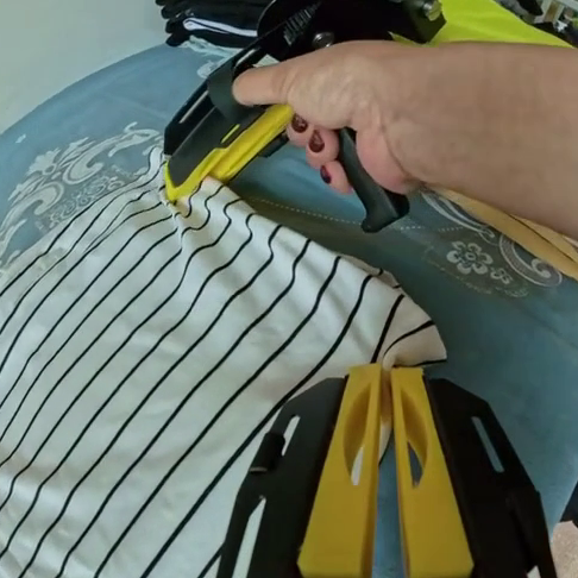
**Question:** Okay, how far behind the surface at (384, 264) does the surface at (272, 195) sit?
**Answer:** Around 4.5cm.

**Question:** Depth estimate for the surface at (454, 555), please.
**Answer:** Around 4.6cm.

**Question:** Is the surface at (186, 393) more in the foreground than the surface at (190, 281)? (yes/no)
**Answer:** Yes.

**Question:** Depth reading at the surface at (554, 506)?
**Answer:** Around 11.3cm.

